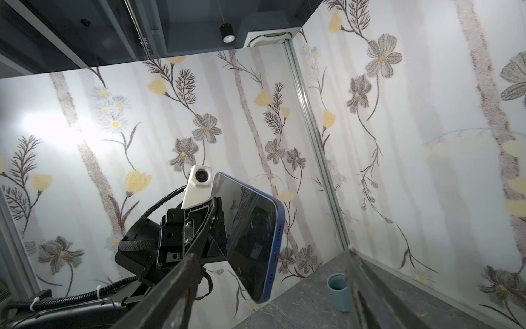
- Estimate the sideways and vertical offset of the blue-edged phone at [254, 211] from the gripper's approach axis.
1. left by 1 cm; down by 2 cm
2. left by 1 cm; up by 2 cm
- 1
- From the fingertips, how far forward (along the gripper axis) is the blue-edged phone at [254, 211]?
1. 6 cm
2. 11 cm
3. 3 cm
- 1
